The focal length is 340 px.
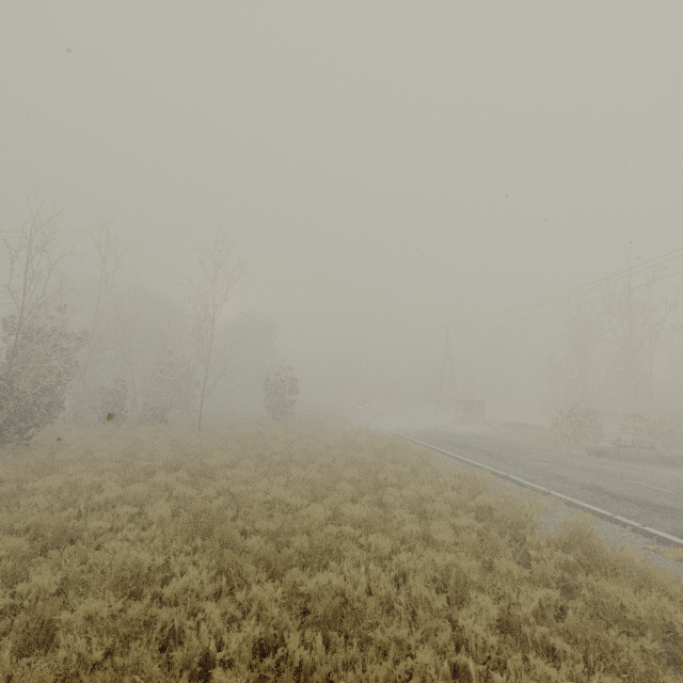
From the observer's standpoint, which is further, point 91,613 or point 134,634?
point 134,634

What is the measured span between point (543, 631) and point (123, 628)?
208 inches

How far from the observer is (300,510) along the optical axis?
27.2 ft

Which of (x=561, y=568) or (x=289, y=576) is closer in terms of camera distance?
(x=289, y=576)

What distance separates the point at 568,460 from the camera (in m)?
15.6

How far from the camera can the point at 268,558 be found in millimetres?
5527

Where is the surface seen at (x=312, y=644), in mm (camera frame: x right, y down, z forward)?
(-358, 3689, 4164)

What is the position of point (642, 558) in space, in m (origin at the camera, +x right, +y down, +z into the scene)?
(5.16, 3.72, 5.84)

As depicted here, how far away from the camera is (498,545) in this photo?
21.1 feet

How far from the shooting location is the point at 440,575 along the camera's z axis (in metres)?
5.59

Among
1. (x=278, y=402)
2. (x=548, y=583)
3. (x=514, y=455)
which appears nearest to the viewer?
(x=548, y=583)

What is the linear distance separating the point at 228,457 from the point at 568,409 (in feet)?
72.7

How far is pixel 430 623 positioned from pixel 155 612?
3456mm

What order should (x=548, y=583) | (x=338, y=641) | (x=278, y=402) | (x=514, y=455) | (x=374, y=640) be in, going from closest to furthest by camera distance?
(x=374, y=640) < (x=338, y=641) < (x=548, y=583) < (x=514, y=455) < (x=278, y=402)

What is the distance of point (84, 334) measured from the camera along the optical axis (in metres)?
18.6

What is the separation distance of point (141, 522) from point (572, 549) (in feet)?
29.5

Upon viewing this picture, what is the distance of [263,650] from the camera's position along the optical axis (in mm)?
4305

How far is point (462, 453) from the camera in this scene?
56.2 feet

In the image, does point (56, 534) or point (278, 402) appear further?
point (278, 402)

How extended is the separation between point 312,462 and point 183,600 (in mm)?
9834
